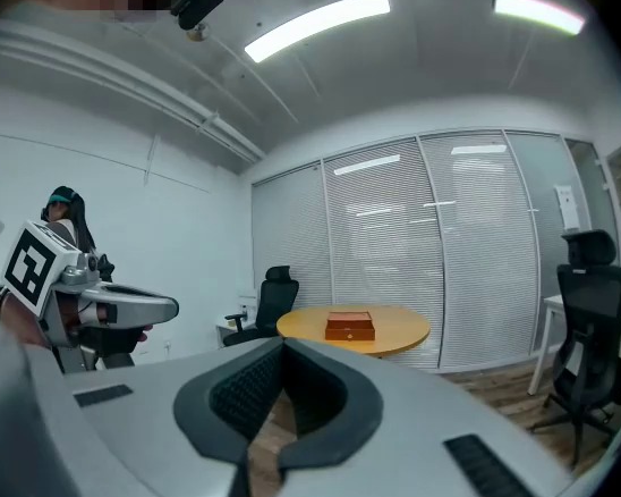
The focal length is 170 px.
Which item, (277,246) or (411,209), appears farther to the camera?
(277,246)

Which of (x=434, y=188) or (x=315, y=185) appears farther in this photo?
(x=315, y=185)

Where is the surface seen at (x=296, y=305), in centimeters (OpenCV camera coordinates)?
(-16.2, 68.5, 197.1)

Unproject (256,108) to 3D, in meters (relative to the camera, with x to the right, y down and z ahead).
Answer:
(-0.800, -2.272, 2.241)

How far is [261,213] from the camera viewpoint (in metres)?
2.284

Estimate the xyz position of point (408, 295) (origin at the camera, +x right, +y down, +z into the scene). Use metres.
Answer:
(0.949, 0.440, 1.522)

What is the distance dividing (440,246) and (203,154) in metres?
3.000

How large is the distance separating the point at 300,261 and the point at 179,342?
1.654 metres

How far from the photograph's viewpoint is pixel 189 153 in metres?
1.732

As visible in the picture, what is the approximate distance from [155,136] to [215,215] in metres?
1.234

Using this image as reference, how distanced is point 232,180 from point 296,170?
1046 mm

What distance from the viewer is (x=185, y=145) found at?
1.664 meters

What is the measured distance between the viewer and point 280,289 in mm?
1800

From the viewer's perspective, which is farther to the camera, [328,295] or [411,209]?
[328,295]

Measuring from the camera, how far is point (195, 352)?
59.36 inches

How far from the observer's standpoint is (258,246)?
7.389 ft

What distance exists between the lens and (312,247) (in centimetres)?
196.0

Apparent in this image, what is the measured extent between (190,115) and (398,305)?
2941mm

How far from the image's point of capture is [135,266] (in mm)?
1105

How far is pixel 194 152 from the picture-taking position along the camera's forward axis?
5.878 ft

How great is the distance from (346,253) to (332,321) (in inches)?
38.99
